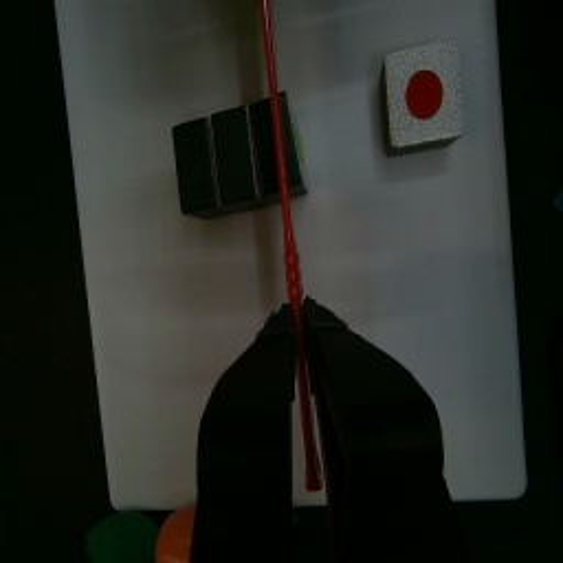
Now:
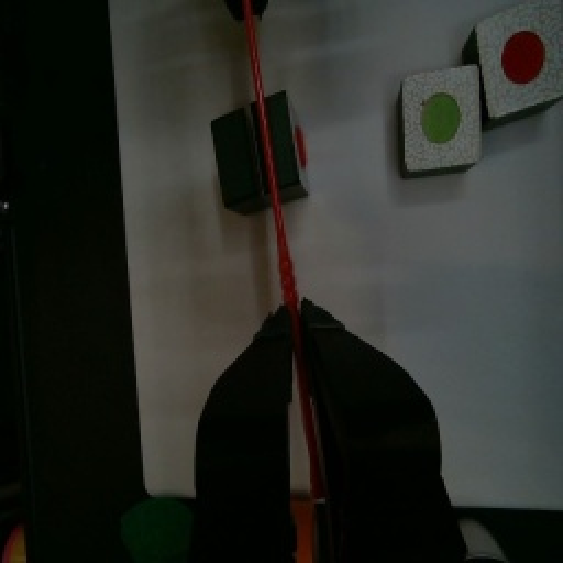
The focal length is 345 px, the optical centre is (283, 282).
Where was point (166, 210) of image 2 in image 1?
[127, 226]
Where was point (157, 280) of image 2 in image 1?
[120, 295]
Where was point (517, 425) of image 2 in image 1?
[464, 423]
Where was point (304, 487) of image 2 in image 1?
hidden
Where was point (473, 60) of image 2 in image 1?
moved
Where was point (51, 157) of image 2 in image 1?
[11, 174]
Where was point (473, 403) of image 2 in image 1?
hidden
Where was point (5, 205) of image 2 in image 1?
out of view
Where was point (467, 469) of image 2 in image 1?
hidden
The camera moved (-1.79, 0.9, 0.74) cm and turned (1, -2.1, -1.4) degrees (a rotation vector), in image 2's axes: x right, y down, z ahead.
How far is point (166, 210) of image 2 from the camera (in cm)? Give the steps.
Same point in image 1: (127, 226)
Lens distortion: small, but non-square pixels can throw off triangulation
Estimated depth ≈ 22.9 cm
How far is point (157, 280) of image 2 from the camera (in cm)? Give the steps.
Same point in image 1: (120, 295)
Lens distortion: small
Corrected for the turn = (120, 295) rotated by (-1, 2.1, 1.4) degrees = (135, 297)
Shift in x = 135 - 157 = -22 px
Pixels from centre = 135 - 283 = -148 px
Depth = (focal length × move right - pixels from centre × move ahead) / shift = (345 × (-1.79) - (-148) × 0.74) / (-22) = (-617.55 - (-109.52)) / (-22) = -508.03 / (-22) = 23.1 cm
